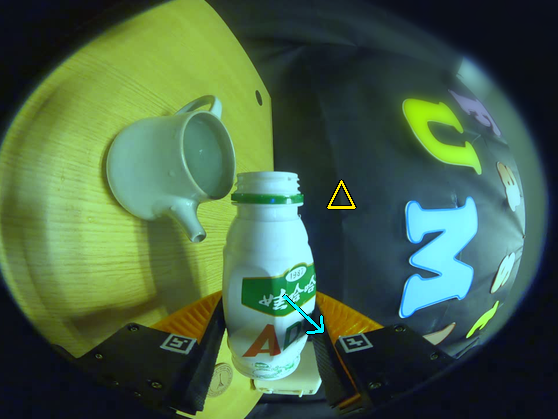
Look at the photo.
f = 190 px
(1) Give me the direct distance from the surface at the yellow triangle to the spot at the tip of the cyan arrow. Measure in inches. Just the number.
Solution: 14.0
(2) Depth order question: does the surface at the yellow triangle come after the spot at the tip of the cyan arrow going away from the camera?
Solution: yes
